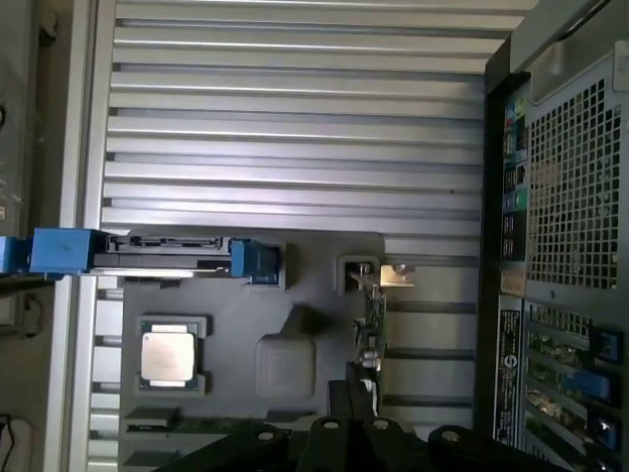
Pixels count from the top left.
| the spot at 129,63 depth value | 35.4 cm |
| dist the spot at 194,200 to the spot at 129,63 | 13.8 cm |
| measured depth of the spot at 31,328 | 117.0 cm |
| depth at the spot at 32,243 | 18.8 cm |
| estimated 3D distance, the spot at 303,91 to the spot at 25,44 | 117.0 cm |
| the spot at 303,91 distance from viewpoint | 34.9 cm |
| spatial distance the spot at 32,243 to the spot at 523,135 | 31.6 cm |
